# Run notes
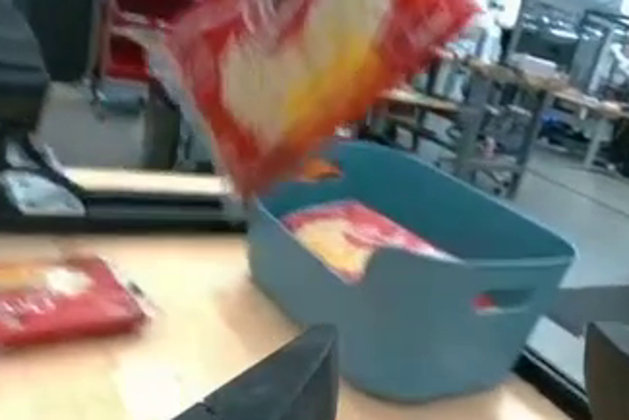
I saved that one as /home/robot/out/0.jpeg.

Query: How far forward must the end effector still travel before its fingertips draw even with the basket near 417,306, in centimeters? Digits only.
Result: 25.5
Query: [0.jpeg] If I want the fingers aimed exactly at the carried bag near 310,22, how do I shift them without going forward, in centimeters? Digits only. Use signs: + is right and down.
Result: (-4.9, -4.8)
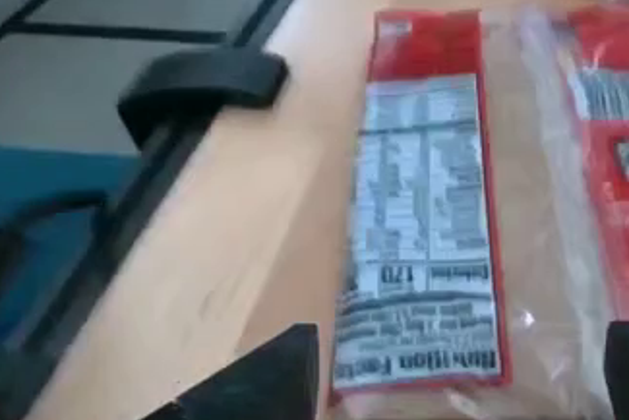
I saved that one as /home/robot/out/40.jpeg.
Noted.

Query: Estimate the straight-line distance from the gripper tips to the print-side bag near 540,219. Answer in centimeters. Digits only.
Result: 5.9
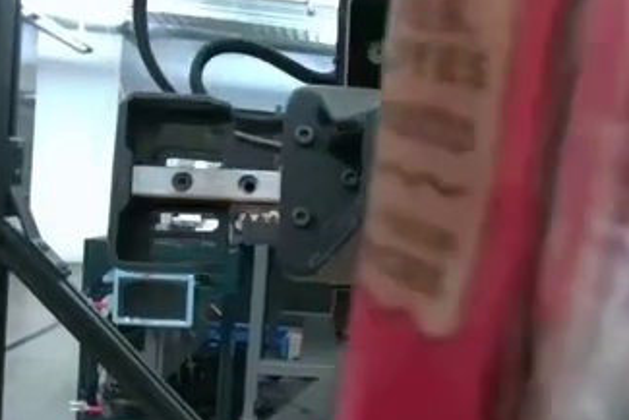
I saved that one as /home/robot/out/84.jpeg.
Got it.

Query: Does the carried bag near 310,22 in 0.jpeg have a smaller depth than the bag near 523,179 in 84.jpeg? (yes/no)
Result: no
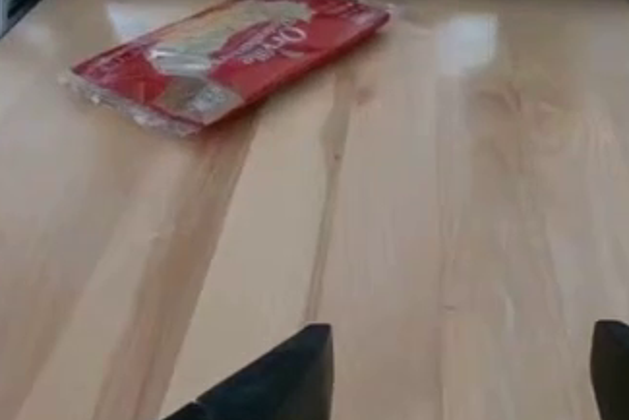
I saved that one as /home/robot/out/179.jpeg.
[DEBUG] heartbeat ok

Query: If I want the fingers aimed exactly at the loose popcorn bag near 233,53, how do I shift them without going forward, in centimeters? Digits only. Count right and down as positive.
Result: (-10.3, -3.0)
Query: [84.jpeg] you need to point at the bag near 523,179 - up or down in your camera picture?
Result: up
